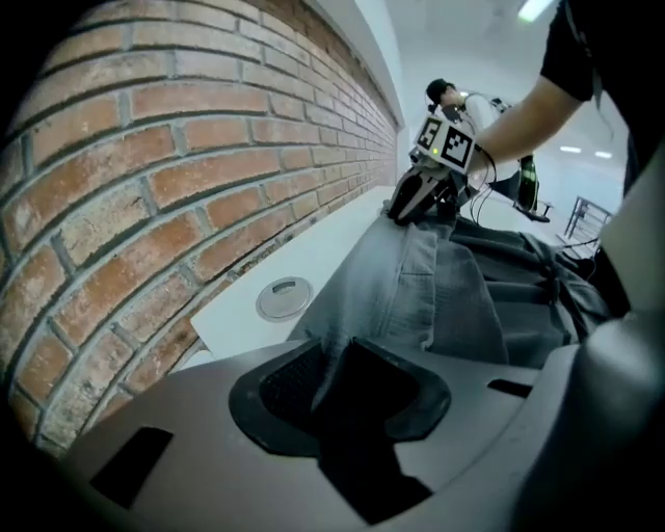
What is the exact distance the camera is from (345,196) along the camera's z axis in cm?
60.4

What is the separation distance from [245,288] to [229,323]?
54 mm

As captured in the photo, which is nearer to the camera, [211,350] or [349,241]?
[211,350]

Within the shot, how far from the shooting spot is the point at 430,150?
0.600 feet

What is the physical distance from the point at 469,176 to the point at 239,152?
0.375 meters

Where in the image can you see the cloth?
[417,281]

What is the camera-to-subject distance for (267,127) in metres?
0.226

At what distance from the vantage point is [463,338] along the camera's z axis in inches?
3.83

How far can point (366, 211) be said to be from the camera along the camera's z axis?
1.247 feet

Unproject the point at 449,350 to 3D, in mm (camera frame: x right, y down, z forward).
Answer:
(90, 69, 99)

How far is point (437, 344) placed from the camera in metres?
0.101

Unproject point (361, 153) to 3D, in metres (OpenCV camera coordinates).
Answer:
(0.123, -0.559, 0.685)

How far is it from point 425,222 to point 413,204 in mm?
43

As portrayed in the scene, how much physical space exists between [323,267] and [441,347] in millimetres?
157

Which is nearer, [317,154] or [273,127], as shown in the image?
[273,127]

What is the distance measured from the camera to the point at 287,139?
0.278m

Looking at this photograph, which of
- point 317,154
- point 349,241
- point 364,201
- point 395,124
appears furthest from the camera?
point 395,124

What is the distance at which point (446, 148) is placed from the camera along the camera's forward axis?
6.45 inches
